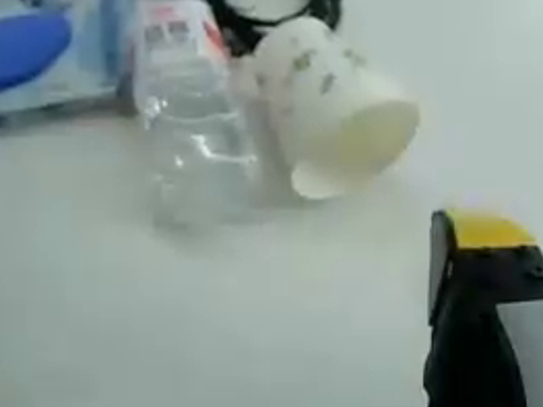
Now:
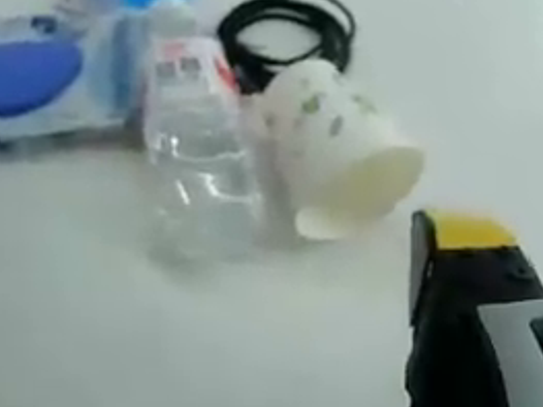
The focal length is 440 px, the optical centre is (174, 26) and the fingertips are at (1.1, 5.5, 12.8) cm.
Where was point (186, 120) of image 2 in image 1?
[176, 84]
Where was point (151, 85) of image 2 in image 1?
[140, 50]
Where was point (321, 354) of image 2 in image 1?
[323, 314]
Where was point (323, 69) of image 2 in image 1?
[313, 27]
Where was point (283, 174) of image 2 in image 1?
[277, 133]
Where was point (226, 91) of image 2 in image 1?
[215, 54]
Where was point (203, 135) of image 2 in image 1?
[194, 97]
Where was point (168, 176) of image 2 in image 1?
[160, 140]
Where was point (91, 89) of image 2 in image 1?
[81, 59]
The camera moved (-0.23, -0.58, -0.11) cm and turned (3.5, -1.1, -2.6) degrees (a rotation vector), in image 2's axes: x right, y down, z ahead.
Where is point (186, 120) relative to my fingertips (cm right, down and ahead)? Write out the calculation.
Match in image 1: (176, 84)
Lens distortion: too large to triangulate
Depth by eye ≈ 21.1 cm
Right of the camera = (x − centre x) × depth ÷ focal length = (186 − 174) × 21.1 ÷ 440 = 0.6 cm
Down from the camera = (y − centre y) × depth ÷ focal length = (120 − 26) × 21.1 ÷ 440 = 4.5 cm
From the fingertips = (right, down, depth) − fingertips = (0.6, 4.5, 21.1) − (1.1, 5.5, 12.8) = (-0.5, -1.0, 8.3) cm
Between the fingers? no
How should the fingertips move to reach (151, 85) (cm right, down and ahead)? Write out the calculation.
Match in image 1: (140, 50)
Lens distortion: too large to triangulate
Depth by eye ≈ 23.0 cm
Right of the camera = (x − centre x) × depth ÷ focal length = (151 − 174) × 23.0 ÷ 440 = -1.2 cm
Down from the camera = (y − centre y) × depth ÷ focal length = (85 − 26) × 23.0 ÷ 440 = 3.1 cm
From the fingertips = (right, down, depth) − fingertips = (-1.2, 3.1, 23.0) − (1.1, 5.5, 12.8) = (-2.3, -2.4, 10.2) cm
Between the fingers? no
